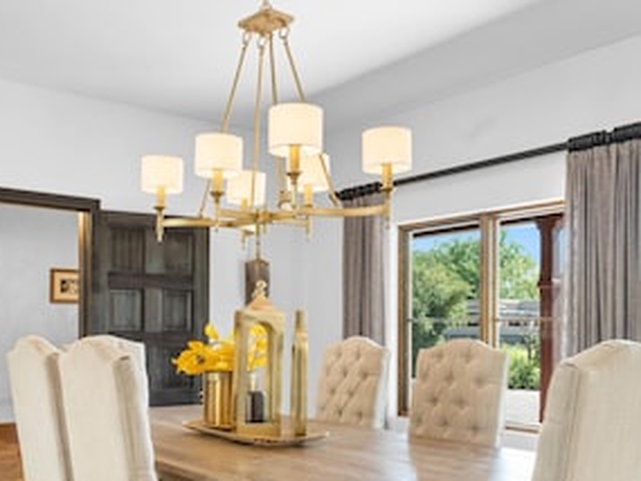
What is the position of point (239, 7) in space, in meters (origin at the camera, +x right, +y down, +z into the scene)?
(-0.40, -1.13, 3.83)

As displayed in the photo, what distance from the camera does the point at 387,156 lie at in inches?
104

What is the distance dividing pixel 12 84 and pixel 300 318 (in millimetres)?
3400

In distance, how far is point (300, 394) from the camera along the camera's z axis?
8.22 ft

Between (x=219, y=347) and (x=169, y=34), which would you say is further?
(x=169, y=34)

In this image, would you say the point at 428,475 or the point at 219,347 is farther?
the point at 219,347

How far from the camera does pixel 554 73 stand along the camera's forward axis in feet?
15.1

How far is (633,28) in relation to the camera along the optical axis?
13.5 ft

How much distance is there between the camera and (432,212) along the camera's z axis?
528 cm

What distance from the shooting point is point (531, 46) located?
434 centimetres

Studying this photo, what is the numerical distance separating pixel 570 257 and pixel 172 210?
2939 millimetres

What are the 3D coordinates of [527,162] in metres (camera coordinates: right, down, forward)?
(1.26, -0.46, 4.72)

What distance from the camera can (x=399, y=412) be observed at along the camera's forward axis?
5.45 m

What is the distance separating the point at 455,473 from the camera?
208 centimetres

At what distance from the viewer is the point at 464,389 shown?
9.80 feet

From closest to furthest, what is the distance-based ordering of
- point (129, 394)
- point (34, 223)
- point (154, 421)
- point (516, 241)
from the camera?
point (129, 394), point (154, 421), point (516, 241), point (34, 223)

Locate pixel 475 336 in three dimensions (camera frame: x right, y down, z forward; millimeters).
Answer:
(1050, 662, 5079)

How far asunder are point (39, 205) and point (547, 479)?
4.40 metres

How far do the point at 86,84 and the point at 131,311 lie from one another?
159 centimetres

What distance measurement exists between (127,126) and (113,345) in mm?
3840

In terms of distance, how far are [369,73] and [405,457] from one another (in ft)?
9.81

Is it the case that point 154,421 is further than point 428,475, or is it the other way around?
point 154,421

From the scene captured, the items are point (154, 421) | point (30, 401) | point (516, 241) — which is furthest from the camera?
point (516, 241)
